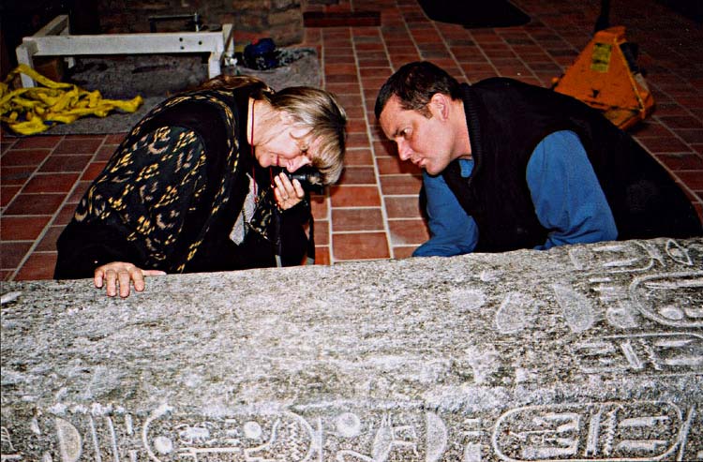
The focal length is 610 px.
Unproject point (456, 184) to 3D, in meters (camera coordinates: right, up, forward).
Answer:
(0.35, 0.16, 2.05)

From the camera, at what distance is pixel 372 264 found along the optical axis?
172 centimetres

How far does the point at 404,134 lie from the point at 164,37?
3.22 m

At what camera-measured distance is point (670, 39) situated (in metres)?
5.61

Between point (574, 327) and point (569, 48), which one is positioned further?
point (569, 48)

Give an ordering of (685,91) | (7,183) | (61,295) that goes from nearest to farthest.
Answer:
(61,295) < (7,183) < (685,91)

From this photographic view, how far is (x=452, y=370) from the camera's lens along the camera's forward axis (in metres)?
1.35

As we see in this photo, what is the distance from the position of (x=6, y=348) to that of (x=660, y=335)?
1.53 metres

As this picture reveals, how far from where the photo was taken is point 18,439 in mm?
1303

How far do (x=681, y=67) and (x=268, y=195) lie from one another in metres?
4.23

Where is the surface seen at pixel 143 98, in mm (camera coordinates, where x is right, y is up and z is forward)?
(-1536, 978, 4508)

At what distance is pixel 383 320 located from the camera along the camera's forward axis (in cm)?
151

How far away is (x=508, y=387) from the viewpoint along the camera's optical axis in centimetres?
130

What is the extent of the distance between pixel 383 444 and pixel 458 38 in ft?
16.1

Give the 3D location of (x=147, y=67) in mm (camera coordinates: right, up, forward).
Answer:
(-1720, 1384, 5141)

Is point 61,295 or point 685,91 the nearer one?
point 61,295

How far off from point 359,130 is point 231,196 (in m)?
2.13

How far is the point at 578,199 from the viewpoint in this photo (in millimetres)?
1793

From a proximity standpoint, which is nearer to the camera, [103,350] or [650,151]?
[103,350]

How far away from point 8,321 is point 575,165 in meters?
1.57

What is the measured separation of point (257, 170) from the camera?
6.64ft

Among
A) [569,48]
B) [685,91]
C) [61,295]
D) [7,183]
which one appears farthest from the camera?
[569,48]

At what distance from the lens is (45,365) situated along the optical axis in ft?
4.49
